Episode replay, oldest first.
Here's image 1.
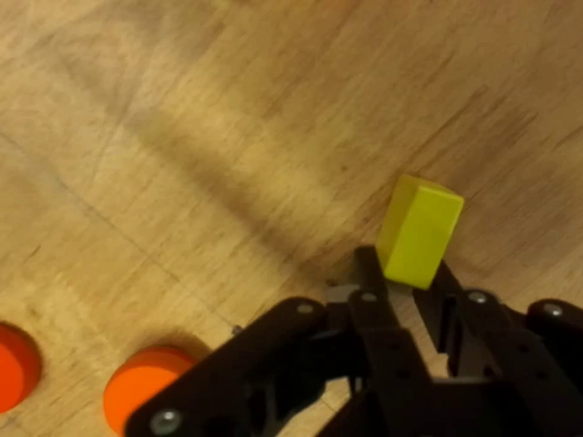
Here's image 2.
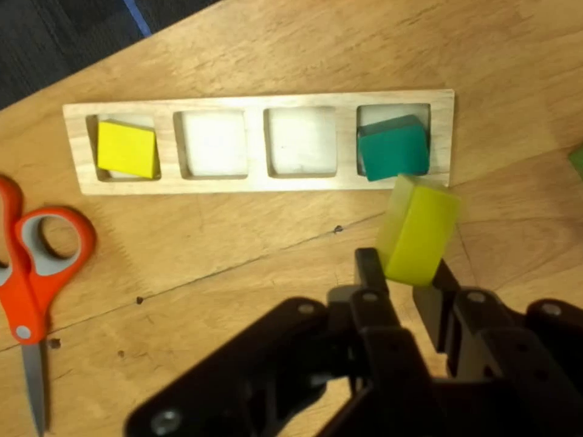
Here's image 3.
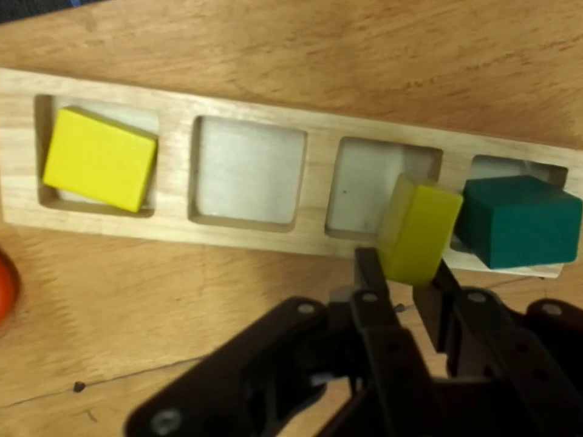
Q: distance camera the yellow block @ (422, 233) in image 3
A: It's roughly 5.7 inches from the lens.
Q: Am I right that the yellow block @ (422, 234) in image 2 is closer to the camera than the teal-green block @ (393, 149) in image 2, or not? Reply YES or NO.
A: YES
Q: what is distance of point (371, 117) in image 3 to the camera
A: Point (371, 117) in image 3 sits about 6.4 inches away.
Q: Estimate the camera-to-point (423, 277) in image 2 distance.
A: It's about 5.9 inches away.
